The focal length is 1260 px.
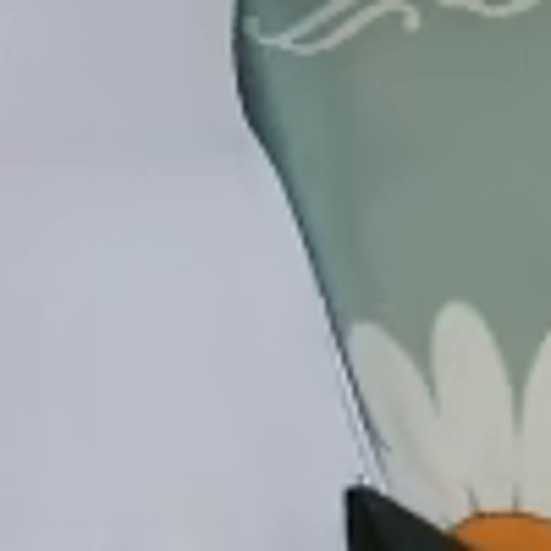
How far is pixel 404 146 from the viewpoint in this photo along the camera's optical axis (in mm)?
234

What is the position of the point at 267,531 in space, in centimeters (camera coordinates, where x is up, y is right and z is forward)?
(-5.6, -0.2, 27.5)

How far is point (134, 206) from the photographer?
0.262 metres

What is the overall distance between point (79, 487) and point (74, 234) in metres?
0.063

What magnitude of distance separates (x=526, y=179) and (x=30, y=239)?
4.32 inches

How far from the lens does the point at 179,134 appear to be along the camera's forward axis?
0.252m

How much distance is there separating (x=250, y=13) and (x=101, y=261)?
0.213 feet

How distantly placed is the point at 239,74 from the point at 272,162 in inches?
0.71

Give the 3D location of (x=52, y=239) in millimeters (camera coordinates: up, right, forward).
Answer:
(8, -49, 273)

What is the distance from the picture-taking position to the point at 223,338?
0.864 ft

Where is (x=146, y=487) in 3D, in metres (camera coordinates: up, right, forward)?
(-0.048, -0.029, 0.284)

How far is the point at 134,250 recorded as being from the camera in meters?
0.266

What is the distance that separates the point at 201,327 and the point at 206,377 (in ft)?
0.037

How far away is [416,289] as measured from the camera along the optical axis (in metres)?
0.241

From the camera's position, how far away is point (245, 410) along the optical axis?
0.875 feet

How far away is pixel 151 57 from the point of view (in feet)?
0.818

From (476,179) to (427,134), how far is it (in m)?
0.012

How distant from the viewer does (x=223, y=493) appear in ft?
0.906
